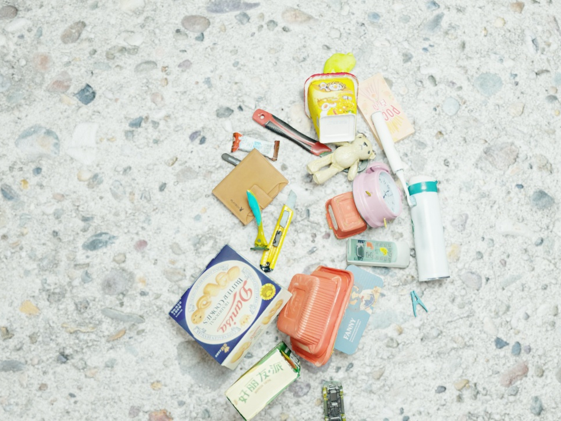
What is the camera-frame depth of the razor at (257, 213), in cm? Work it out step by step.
Edge pixels: (249, 190), (254, 250)
Real size across the line of sight ≈ 12.5 cm
Size in the image = √((254 - 249)² + (250 - 190)²) = 60 px
Focal length ≈ 540 px
Depth = focal length × real size / size in the image = 540 × 12.5 / 60 = 112.5 cm
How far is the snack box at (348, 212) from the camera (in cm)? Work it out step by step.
Edge pixels: (335, 196), (353, 235)
Real size across the line of sight ≈ 9.1 cm
Size in the image = √((353 - 335)² + (235 - 196)²) = 43 px
Depth = focal length × real size / size in the image = 540 × 9.1 / 43 = 114.3 cm
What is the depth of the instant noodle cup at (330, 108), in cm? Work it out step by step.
Edge pixels: (330, 73), (330, 143)
Real size across the line of sight ≈ 14.7 cm
Size in the image = 143 - 73 = 70 px
Depth = focal length × real size / size in the image = 540 × 14.7 / 70 = 113.4 cm
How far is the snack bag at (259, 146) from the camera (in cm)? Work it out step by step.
Edge pixels: (232, 141), (278, 151)
Real size across the line of sight ≈ 10.1 cm
Size in the image = √((278 - 232)² + (151 - 141)²) = 47 px
Depth = focal length × real size / size in the image = 540 × 10.1 / 47 = 116.0 cm
